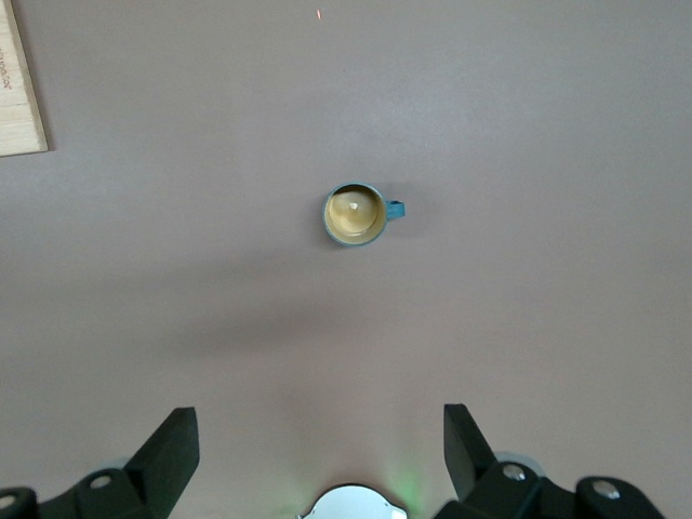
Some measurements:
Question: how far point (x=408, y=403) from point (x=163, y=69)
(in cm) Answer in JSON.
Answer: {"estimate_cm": 62.6}

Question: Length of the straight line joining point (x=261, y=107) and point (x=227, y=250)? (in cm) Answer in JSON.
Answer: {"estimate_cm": 21.5}

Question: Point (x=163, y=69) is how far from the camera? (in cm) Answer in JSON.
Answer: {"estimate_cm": 58.4}

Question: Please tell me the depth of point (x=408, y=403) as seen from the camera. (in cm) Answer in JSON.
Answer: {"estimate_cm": 68.6}

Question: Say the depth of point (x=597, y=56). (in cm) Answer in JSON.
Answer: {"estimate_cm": 57.5}

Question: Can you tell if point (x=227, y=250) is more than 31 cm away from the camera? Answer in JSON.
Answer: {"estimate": true}

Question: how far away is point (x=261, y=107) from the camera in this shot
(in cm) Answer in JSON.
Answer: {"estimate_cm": 59.3}

